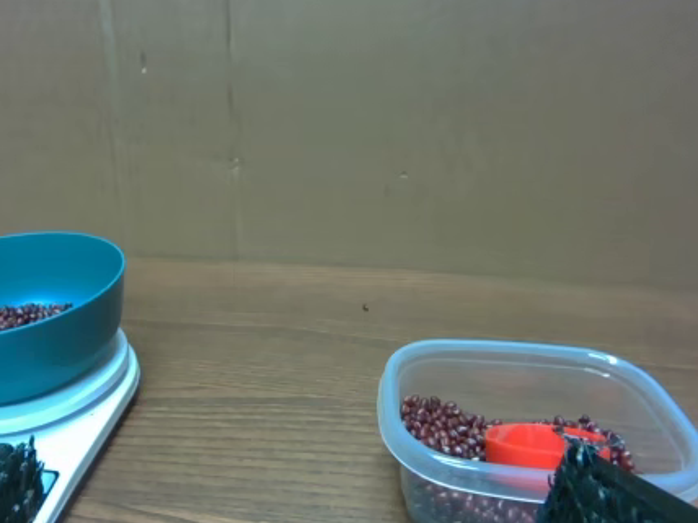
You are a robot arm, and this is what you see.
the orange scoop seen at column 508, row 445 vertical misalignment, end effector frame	Down by 12.2 centimetres.
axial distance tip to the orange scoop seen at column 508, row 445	14.4 centimetres.
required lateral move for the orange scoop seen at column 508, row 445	Right.
